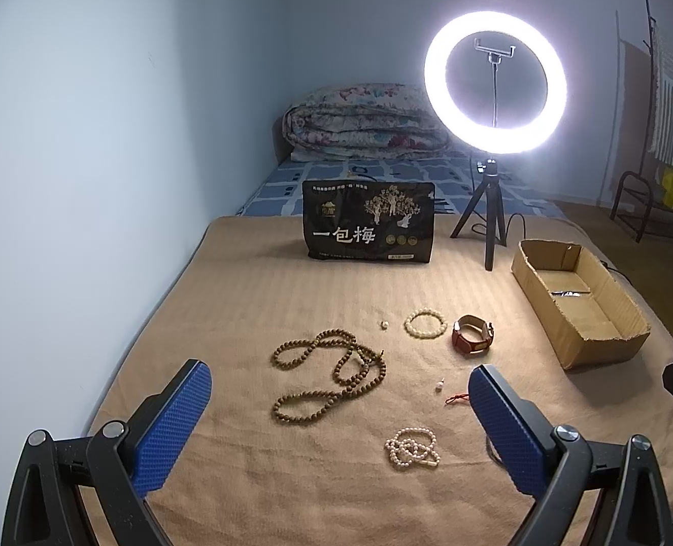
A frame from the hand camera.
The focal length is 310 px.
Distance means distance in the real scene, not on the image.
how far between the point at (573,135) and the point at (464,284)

1.898 meters

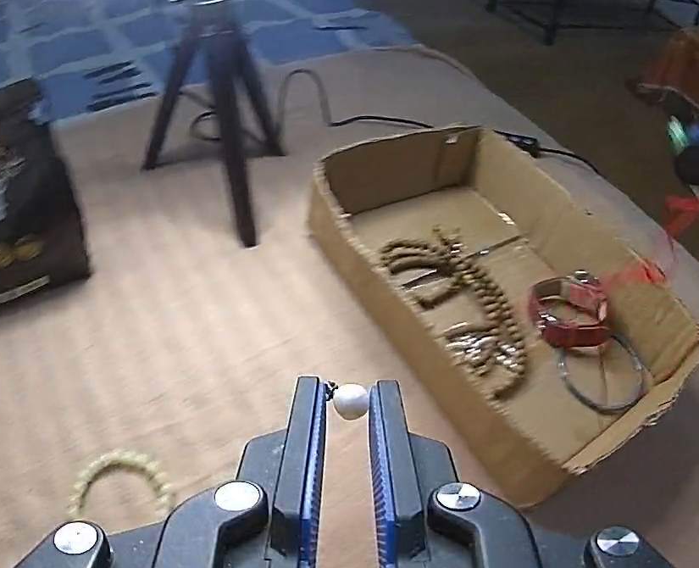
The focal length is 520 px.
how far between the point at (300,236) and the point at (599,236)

0.227 meters

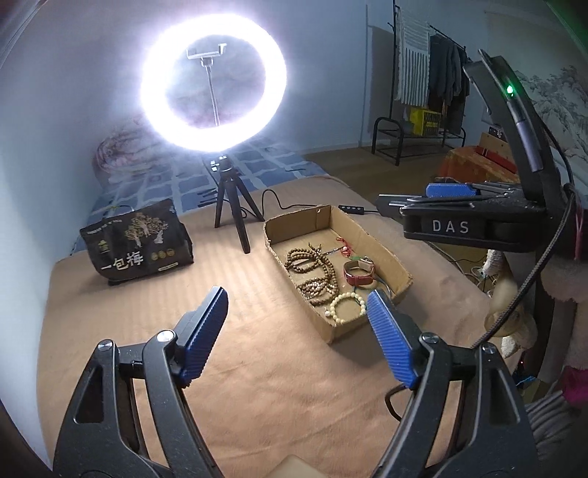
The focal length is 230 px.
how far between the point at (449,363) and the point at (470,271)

1.055 meters

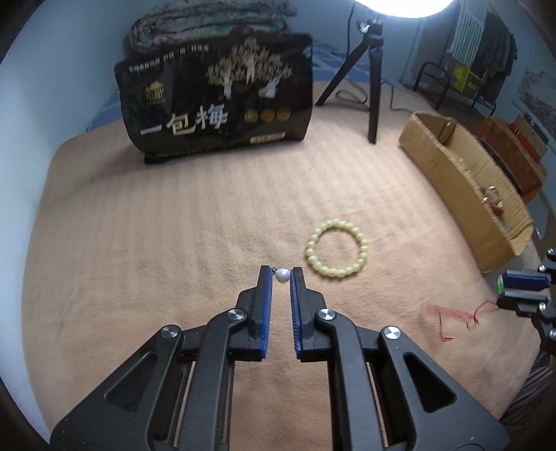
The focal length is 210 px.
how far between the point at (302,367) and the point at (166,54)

0.330 meters

